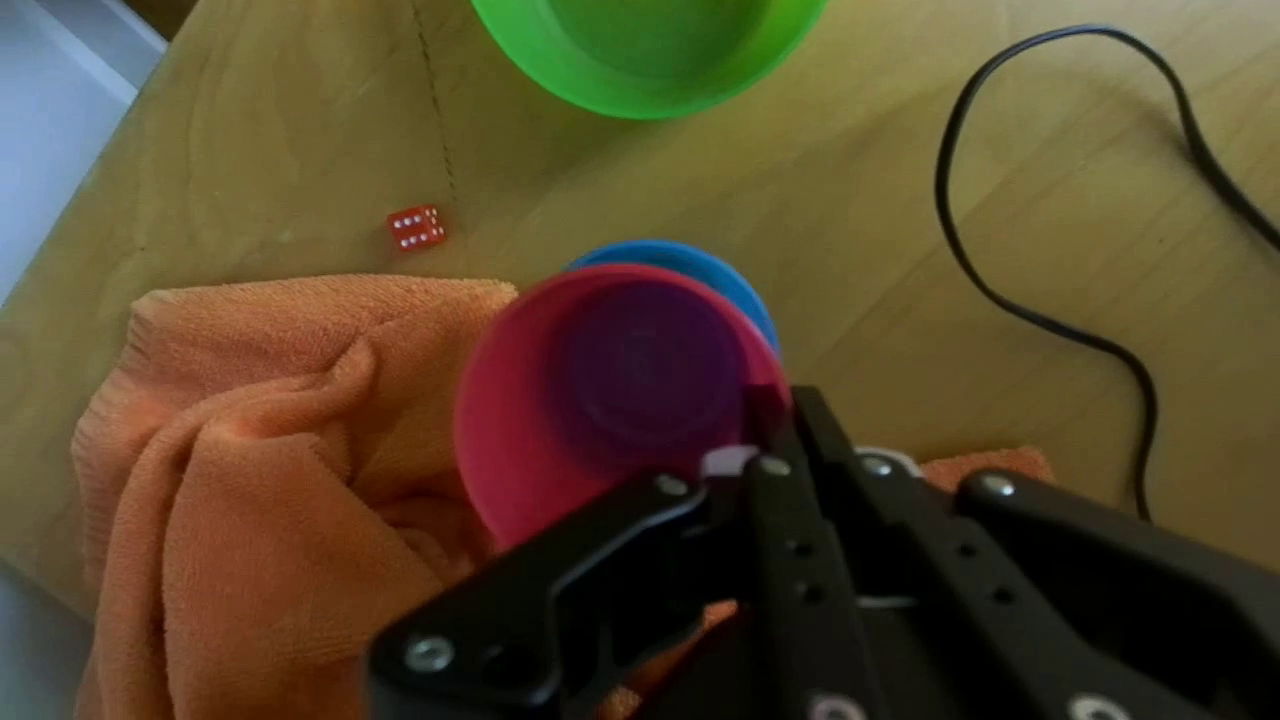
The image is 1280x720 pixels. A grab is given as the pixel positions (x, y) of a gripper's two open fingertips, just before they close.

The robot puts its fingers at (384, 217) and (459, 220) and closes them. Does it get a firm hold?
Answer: Yes

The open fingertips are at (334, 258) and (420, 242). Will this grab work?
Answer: No

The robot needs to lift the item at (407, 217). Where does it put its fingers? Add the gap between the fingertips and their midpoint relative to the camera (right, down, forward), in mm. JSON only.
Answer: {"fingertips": [[378, 236], [465, 217]], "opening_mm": 36, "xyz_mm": [-87, -53, 288]}

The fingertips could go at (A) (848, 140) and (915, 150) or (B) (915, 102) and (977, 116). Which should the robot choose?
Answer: B

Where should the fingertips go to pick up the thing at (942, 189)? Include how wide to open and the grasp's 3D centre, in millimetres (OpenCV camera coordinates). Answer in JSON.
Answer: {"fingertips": [[896, 136], [983, 146]], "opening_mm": 31, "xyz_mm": [106, -79, 263]}

